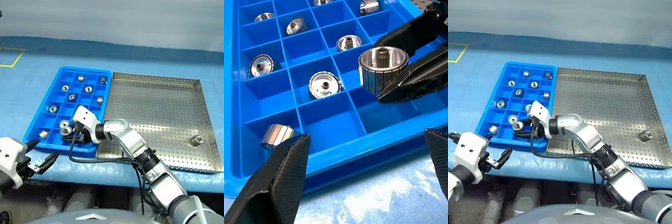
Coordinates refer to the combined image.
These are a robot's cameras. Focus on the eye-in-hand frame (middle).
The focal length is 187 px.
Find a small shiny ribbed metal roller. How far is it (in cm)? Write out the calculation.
Location: (383, 68)
Endpoints: (360, 83), (396, 47)
Size in the image = √((396 - 360)² + (83 - 47)²) = 51 px
True size ≈ 4.0 cm
Depth = focal length × true size / size in the image = 187 × 4.0 / 51 = 14.7 cm
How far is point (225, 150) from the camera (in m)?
0.127
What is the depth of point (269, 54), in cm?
22.9
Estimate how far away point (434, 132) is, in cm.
9.2
